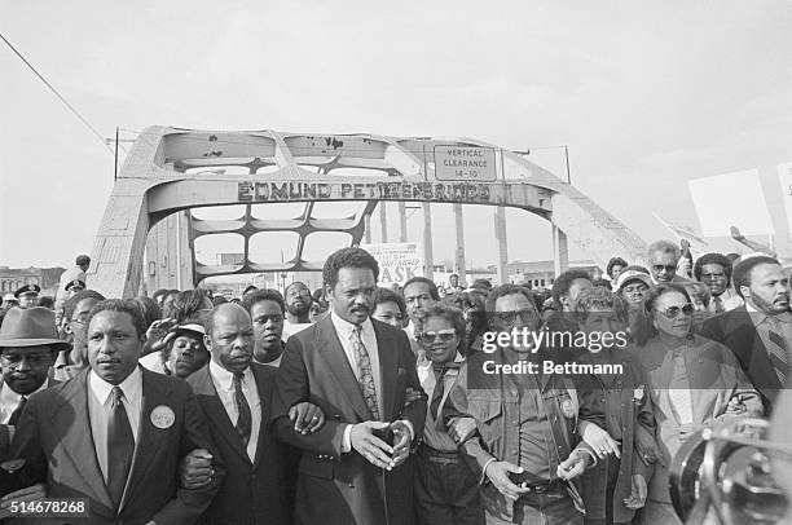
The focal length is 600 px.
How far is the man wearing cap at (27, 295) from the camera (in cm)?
623.2
